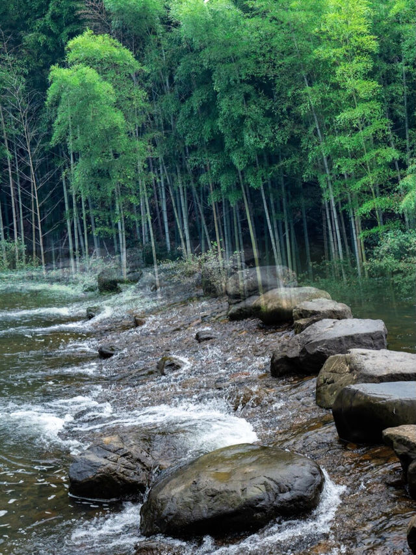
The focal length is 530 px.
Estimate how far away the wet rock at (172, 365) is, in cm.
769.1
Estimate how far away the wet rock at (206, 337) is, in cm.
922.7
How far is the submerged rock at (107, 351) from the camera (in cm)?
929.7
